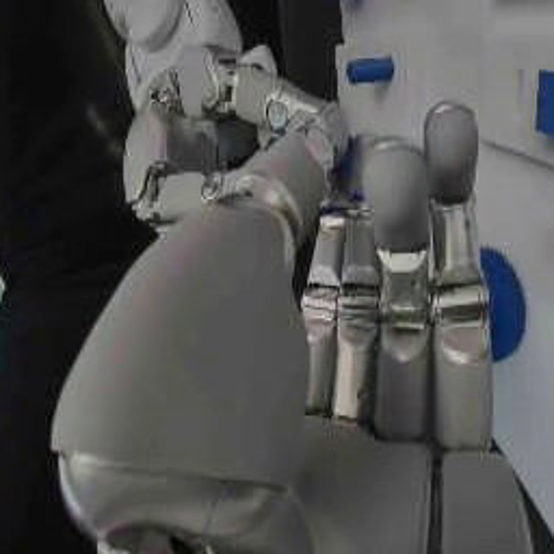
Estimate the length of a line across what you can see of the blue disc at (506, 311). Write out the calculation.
True size ≈ 5.0 cm
Edges: (499, 252), (512, 353)
Size in pixels = sqrt((512 - 499)^2 + (353 - 252)^2) = 102 px
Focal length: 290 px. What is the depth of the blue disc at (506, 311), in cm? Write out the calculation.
Depth = focal length * true size / size in pixels = 290 * 5.0 / 102 = 14.2 cm
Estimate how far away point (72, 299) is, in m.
1.299
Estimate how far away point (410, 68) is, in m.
0.196
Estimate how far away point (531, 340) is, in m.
0.128
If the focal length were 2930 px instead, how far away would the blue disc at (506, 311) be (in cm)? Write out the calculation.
Depth = focal length * true size / size in pixels = 2930 * 5.0 / 102 = 143.6 cm
